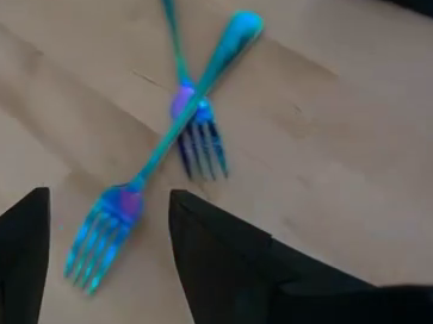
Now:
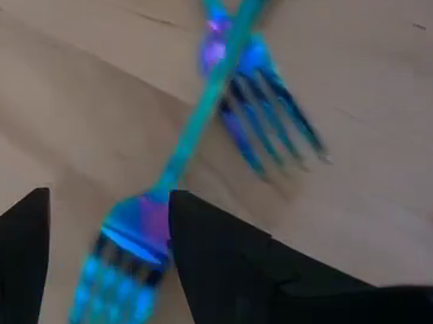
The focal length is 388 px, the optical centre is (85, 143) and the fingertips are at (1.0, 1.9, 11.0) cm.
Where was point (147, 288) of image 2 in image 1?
[113, 246]
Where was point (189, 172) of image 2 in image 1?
[152, 175]
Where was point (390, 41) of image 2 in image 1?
[281, 115]
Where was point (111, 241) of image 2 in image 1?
[98, 214]
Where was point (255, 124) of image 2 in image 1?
[195, 151]
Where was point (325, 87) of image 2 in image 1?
[239, 136]
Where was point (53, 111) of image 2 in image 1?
[71, 126]
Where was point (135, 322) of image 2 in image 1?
[102, 269]
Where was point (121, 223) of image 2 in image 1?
[107, 203]
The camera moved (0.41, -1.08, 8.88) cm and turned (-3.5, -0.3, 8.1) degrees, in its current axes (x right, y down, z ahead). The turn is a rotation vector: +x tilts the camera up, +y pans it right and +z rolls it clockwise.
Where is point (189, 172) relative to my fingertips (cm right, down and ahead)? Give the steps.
In image 1: (152, 175)
Lens distortion: small
Corrected for the turn = (152, 175) rotated by (3.5, 0.3, -8.1) degrees = (156, 141)
Shift in x = 156 - 189 = -33 px
Pixels from centre = 156 - 85 = 71 px
Depth = (focal length · move right - pixels from centre · move ahead) / shift = (388 · 0.41 - 71 · 8.88) / (-33) = (159.08 - 630.48) / (-33) = -471.4 / (-33) = 14.3 cm
Right of the camera = (x - centre x) · depth / focal length = (189 - 85) · 14.3 / 388 = 3.8 cm
Down from the camera = (y - centre y) · depth / focal length = (172 - 143) · 14.3 / 388 = 1.1 cm
From the fingertips = (right, down, depth) - fingertips = (3.8, 1.1, 14.3) - (1.0, 1.9, 11.0) = (2.8, -0.8, 3.3) cm
Between the fingers? no
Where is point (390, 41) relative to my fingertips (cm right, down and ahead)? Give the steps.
In image 1: (281, 115)
Lens distortion: small
Corrected for the turn = (281, 115) rotated by (3.5, 0.3, -8.1) degrees = (278, 63)
Shift in x = 278 - 390 = -112 px
Pixels from centre = 278 - 85 = 193 px
Depth = (focal length · move right - pixels from centre · move ahead) / shift = (388 · 0.41 - 193 · 8.88) / (-112) = (159.08 - 1713.84) / (-112) = -1554.76 / (-112) = 13.9 cm
Right of the camera ≈ 11.1 cm
Down from the camera ≈ -3.7 cm
From the fingertips = (right, down, depth) - fingertips = (11.1, -3.7, 13.9) - (1.0, 1.9, 11.0) = (10.1, -5.6, 2.9) cm
Between the fingers? no
